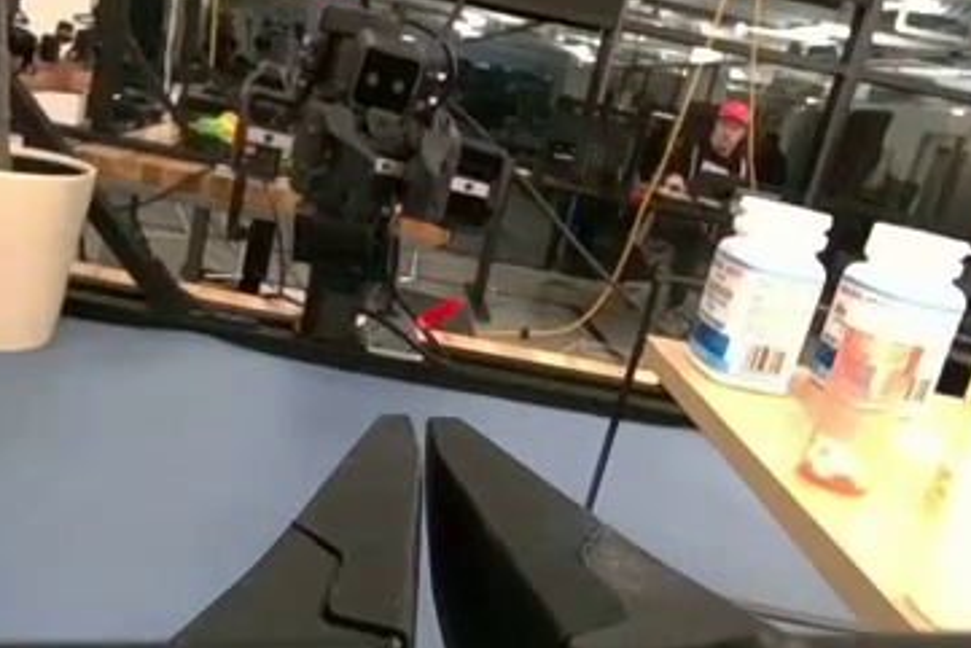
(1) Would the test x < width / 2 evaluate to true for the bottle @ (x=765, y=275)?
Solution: no
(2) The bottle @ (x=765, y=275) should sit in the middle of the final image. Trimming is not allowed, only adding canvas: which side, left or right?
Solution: right
